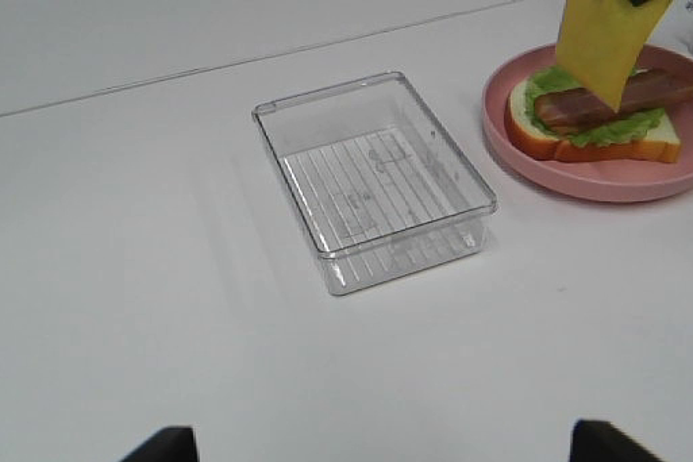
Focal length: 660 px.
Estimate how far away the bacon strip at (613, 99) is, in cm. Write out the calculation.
Physical size ≈ 13.8 cm
Edge pixels: (540, 117), (690, 82)
Size in pixels = √((690 − 540)² + (117 − 82)²) = 154 px
Depth = focal length × physical size ÷ size in pixels = 660 × 13.8 ÷ 154 = 59.1 cm
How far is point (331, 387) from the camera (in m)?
0.425
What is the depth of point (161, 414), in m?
0.416
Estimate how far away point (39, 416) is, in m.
0.419
